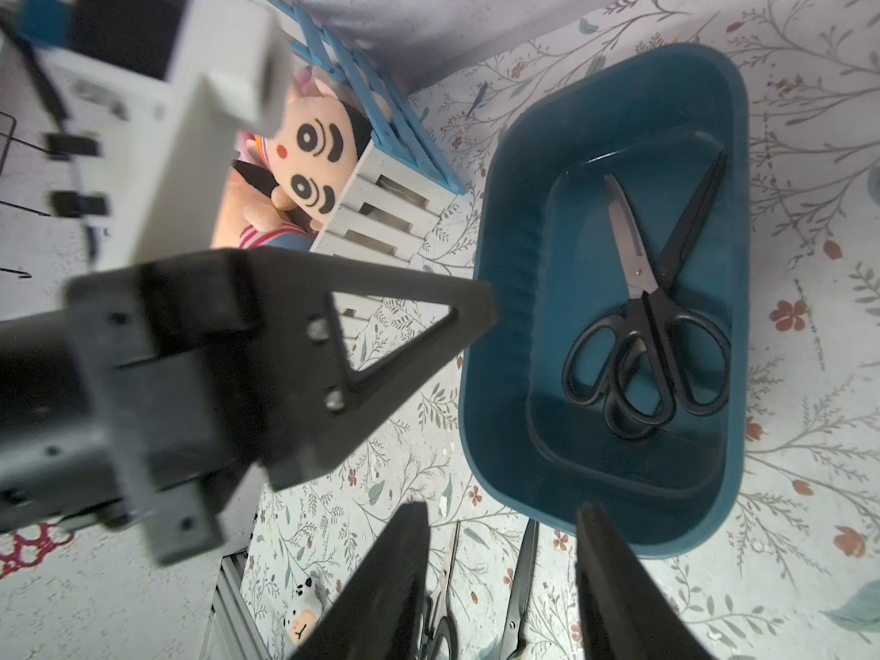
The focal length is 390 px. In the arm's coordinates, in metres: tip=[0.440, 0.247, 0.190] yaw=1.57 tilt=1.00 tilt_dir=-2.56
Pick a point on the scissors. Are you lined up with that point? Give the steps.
Scissors: pixel (650, 316)
Spot straight below the gripper: (695, 481)
Gap right in the image ≈ -0.011 m
Gap up in the image ≈ 0.091 m
Image right, in the arm's axes = (cos(yaw), sin(yaw)) = (cos(1.57), sin(1.57)) = (0.001, 1.000)
Image up, in the arm's axes = (-sin(yaw), cos(yaw)) = (-1.000, 0.001)
Move = gap right × image right + gap up × image up = -0.011 × (0.001, 1.000) + 0.091 × (-1.000, 0.001) = (-0.091, -0.011) m
Goal = tip + move = (0.440, 0.247) + (-0.091, -0.011) = (0.349, 0.236) m
Distance to move = √((-0.091)² + (-0.011)²) = 0.092 m
Lined up (within 0.02 m)? 0.092 ≥ 0.02, so no
